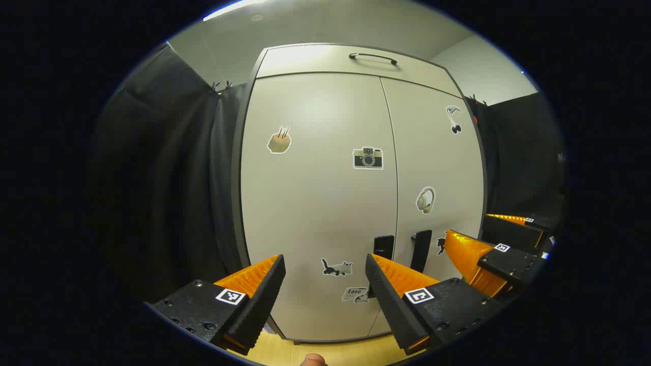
The distance between the camera and the sticker at (355,295) comes out to 9.2 inches.
The surface at (302,208) has a depth from the camera of 9.3 inches.
The distance of the surface at (389,221) from the sticker at (355,295) is about 6.8 inches.
The range from the camera to the surface at (408,205) is 9.6 inches.
